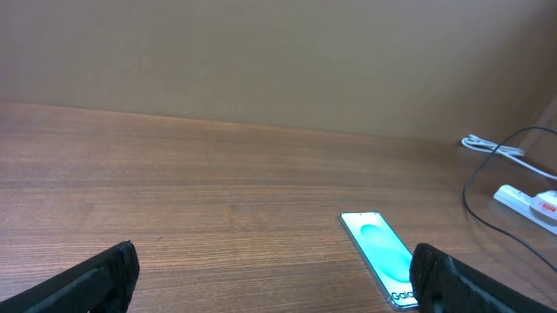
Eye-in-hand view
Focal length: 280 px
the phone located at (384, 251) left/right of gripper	right
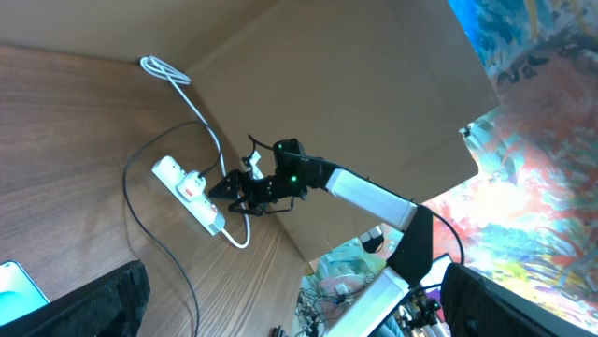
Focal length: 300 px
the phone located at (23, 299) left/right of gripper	left
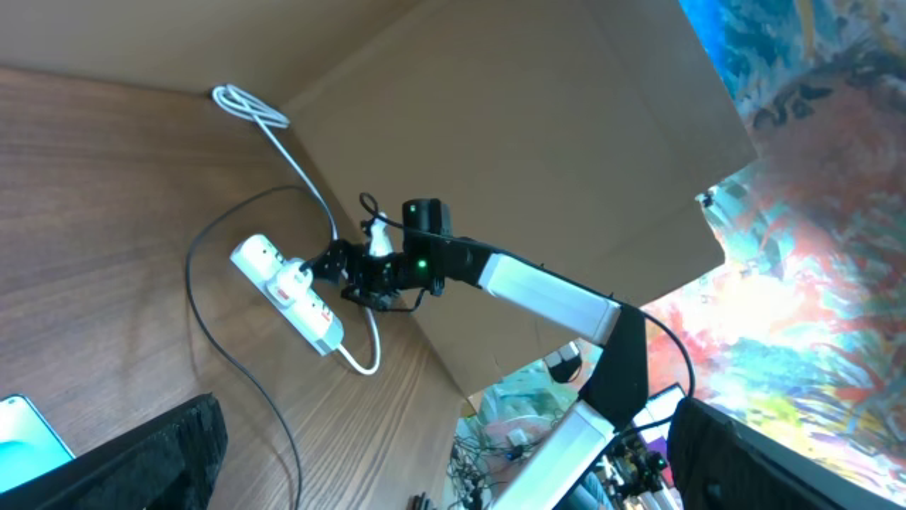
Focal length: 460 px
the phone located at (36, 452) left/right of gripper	left
